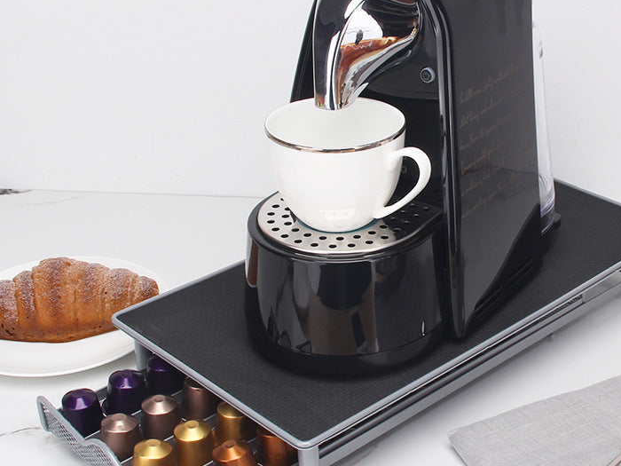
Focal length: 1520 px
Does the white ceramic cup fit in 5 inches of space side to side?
Yes.
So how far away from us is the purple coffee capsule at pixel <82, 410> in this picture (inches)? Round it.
38 inches.
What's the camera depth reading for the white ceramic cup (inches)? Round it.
36 inches.
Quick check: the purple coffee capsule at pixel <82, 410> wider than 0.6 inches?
Yes.
